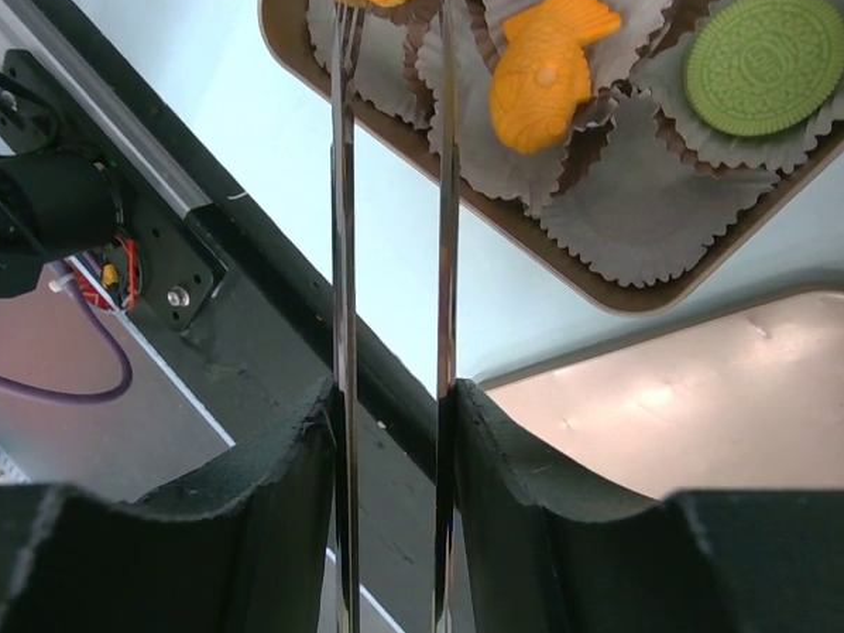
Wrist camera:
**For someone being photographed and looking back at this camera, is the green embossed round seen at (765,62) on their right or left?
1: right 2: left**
2

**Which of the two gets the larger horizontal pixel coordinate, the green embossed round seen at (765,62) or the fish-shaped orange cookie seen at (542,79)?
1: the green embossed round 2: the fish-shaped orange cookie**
1

